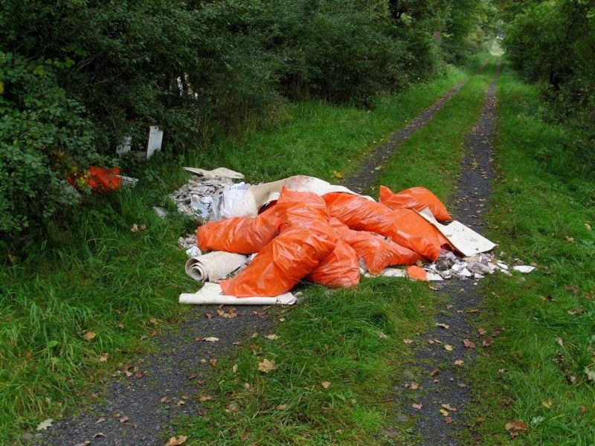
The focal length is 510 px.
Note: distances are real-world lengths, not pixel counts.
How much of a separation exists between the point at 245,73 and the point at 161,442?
23.0 feet

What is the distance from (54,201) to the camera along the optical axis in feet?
14.6

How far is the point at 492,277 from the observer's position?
5211 mm

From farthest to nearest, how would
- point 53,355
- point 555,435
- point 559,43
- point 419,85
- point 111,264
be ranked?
point 419,85
point 559,43
point 111,264
point 53,355
point 555,435

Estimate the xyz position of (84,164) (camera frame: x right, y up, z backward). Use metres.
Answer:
(-1.93, 0.53, -4.67)

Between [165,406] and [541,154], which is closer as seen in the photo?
[165,406]

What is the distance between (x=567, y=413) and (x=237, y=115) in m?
7.36

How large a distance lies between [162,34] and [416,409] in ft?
15.7

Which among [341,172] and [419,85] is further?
[419,85]

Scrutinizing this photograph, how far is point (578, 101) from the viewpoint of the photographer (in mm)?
11242

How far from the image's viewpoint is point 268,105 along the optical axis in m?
10.1

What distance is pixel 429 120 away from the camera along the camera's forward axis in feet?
47.5

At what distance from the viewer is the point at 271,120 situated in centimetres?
1020

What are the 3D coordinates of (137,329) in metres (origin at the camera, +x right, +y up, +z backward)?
(-1.31, -0.87, -4.20)

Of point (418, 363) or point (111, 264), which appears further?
point (111, 264)

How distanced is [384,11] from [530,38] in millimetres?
4549

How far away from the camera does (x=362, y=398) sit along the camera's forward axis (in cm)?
344

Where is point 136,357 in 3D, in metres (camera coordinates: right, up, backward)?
(-1.22, -1.03, -3.91)

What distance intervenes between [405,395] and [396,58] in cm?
1227

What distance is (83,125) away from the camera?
465 cm

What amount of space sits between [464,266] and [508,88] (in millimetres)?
20896

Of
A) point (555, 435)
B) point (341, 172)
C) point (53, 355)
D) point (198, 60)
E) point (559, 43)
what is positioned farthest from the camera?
point (559, 43)

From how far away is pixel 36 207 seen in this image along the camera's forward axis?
14.4 feet
